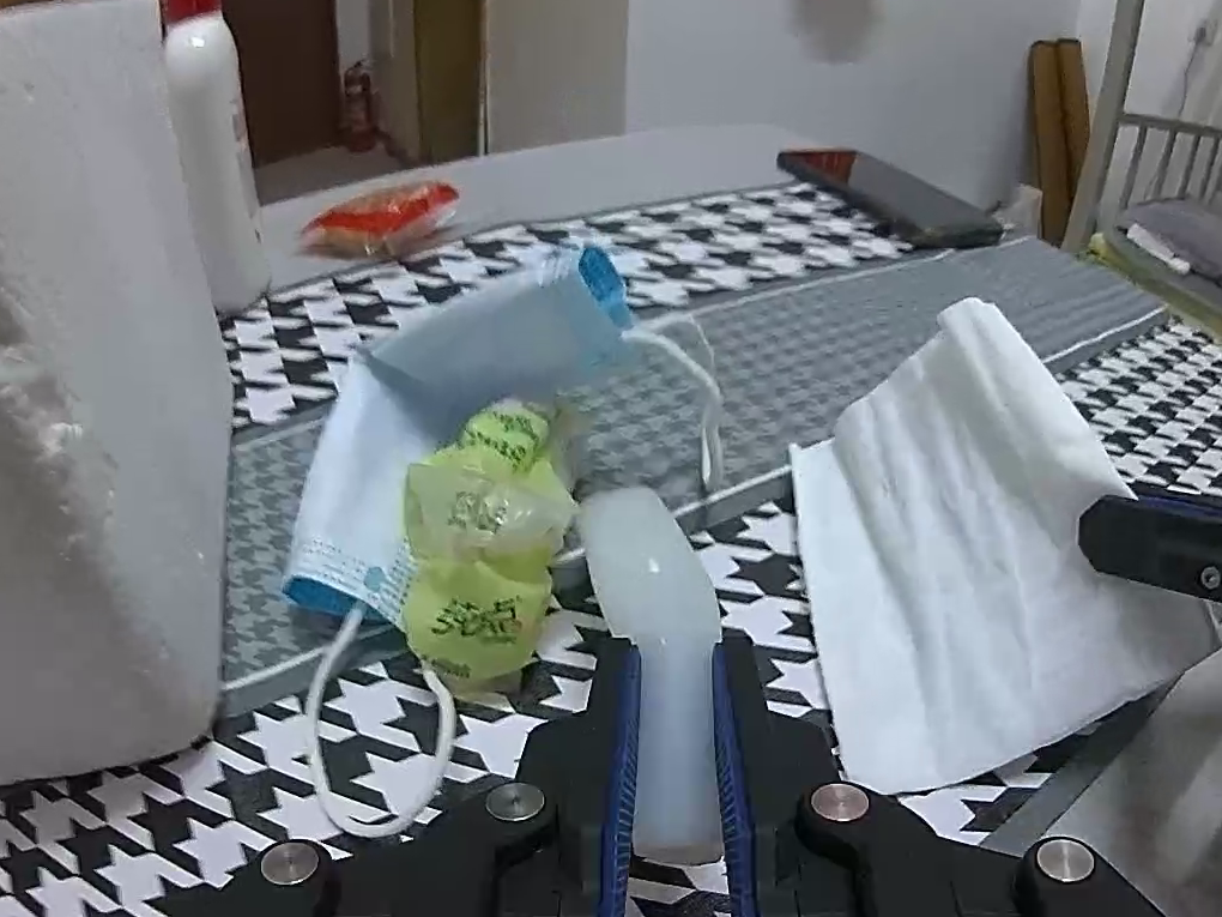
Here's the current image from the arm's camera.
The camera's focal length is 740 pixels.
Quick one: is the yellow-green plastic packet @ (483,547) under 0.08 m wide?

Yes

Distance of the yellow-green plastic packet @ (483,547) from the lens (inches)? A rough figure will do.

6 in

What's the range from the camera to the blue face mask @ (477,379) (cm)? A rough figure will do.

21 cm

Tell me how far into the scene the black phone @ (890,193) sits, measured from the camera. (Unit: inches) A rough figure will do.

17 in

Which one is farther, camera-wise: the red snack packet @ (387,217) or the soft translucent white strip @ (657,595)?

The red snack packet

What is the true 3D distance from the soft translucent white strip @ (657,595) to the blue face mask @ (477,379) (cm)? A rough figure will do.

11 cm

